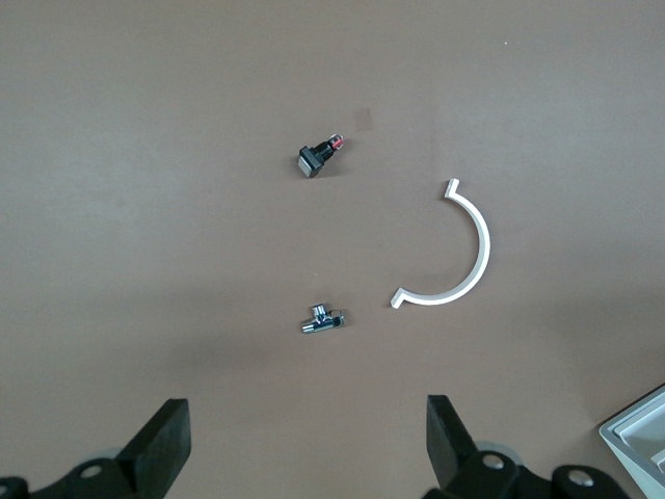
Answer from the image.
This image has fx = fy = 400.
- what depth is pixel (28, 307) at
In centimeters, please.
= 59.6
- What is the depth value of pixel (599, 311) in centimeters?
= 57.2
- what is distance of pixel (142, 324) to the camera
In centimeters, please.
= 59.5
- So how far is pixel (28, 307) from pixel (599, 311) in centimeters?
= 83.7
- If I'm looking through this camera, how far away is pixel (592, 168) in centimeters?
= 54.9
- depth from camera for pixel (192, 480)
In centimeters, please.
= 62.2
